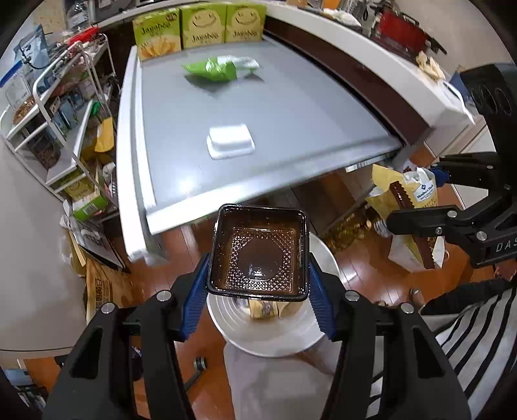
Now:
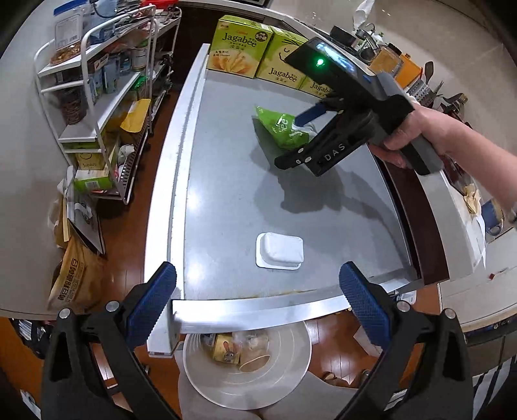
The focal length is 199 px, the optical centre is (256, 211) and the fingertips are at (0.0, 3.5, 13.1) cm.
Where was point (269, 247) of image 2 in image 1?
[215, 137]
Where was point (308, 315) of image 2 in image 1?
[276, 181]
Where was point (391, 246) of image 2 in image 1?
[358, 122]
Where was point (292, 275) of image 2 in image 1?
[250, 157]
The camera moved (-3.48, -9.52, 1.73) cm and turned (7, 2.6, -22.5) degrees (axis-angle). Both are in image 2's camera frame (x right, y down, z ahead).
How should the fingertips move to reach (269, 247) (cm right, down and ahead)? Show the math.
Same point in image 1: (215, 137)
Lens distortion: small
Corrected for the turn = (215, 137) rotated by (-7, -2.6, 22.5) degrees = (233, 151)
Shift in y = 151 - 247 = -96 px
Pixels from centre = 151 - 211 = -60 px
Depth = (focal length * move down - pixels from centre * move ahead) / shift = (199 * (-9.52) - (-60) * 1.73) / (-96) = (-1894.48 - (-103.8)) / (-96) = -1790.68 / (-96) = 18.7 cm
Right of the camera = (x - centre x) * depth / focal length = (269 - 256) * 18.7 / 199 = 1.2 cm
Down from the camera = (y - centre y) * depth / focal length = (247 - 211) * 18.7 / 199 = 3.4 cm
Offset = (right, down, depth) - fingertips = (1.2, 3.4, 18.7) - (0.0, 3.5, 13.1) = (1.2, -0.1, 5.6) cm
Would closing now pinch that exact spot? no
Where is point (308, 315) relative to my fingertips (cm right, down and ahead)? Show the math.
Same point in image 1: (276, 181)
Lens distortion: too large to triangulate
Estimated depth ~ 16.7 cm
Right of the camera ~ 5.0 cm
Down from the camera ~ 10.0 cm
Offset = (right, down, depth) - fingertips = (5.0, 10.0, 16.7) - (0.0, 3.5, 13.1) = (5.0, 6.5, 3.6) cm
Would closing now pinch that exact spot? no
